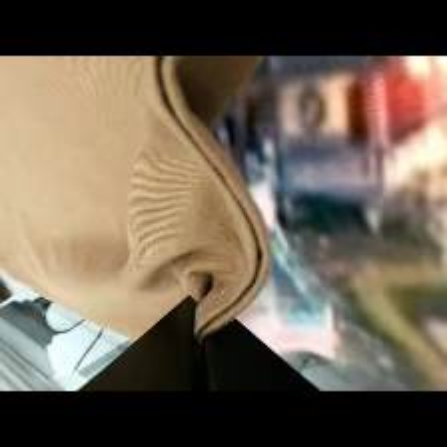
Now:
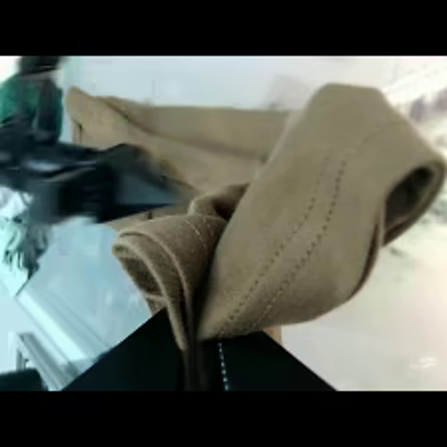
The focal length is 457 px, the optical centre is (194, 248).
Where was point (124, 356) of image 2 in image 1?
on the gripper
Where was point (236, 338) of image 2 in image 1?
on the gripper
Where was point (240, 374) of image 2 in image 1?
on the gripper
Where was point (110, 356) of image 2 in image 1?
on the gripper
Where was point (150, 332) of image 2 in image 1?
on the gripper
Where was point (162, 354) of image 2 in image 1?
on the gripper
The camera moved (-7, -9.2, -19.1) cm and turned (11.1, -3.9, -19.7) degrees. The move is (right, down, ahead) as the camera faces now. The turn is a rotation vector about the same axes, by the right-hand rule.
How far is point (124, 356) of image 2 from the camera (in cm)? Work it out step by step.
In image 1: it moves with the camera, so can't triangulate
Depth by eye: about 11.6 cm
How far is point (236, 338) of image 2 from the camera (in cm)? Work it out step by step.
In image 1: it moves with the camera, so can't triangulate
Depth by eye: about 12.6 cm
